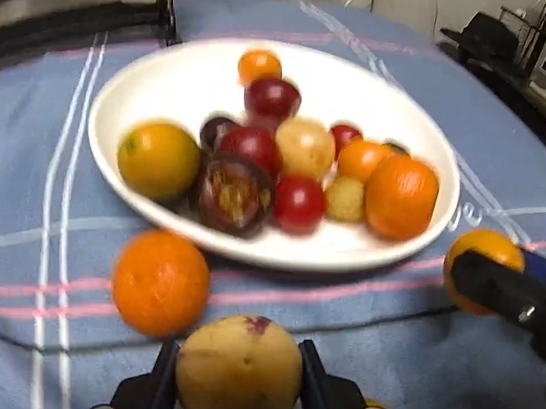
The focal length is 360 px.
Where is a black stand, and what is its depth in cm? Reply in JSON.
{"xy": [41, 29], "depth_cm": 29.6}
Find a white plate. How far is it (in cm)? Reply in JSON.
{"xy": [186, 84], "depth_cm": 27.0}
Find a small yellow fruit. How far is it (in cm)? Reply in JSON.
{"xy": [238, 369], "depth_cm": 9.8}
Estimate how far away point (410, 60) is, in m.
0.366
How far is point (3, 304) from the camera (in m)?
0.157
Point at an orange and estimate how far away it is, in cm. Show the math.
Location: (161, 280)
Edges: (136, 329), (184, 239)
Apparent size = √((184 - 136)² + (329 - 239)²) = 102 px
Actual size ≈ 4.3 cm
Distance from the camera = focal length · actual size / apparent size = 360 · 4.3 / 102 = 15.2 cm
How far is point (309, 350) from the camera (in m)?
0.112
